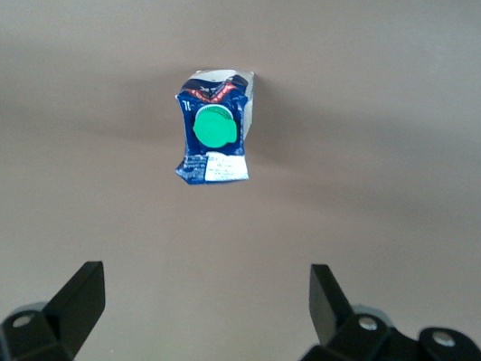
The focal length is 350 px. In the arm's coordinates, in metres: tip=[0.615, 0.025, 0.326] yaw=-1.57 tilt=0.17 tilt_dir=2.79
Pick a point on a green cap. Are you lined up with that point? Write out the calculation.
Green cap: at (214, 128)
Going straight down, the gripper lands at: (227, 175)
Error right in the image ≈ -0.010 m
Error up in the image ≈ 0.040 m
Image right, in the arm's axes = (cos(yaw), sin(yaw)) = (cos(-1.57), sin(-1.57)) = (0.001, -1.000)
Image up, in the arm's axes = (-sin(yaw), cos(yaw)) = (1.000, 0.001)
Move = error right * image right + error up * image up = -0.010 * (0.001, -1.000) + 0.040 * (1.000, 0.001) = (0.040, 0.010) m
Target = tip + move = (0.615, 0.025) + (0.040, 0.010) = (0.655, 0.035) m
Distance to move = sqrt(0.040^2 + 0.010^2) = 0.041 m
Lined up (within 0.02 m)? 0.041 >= 0.02, so no
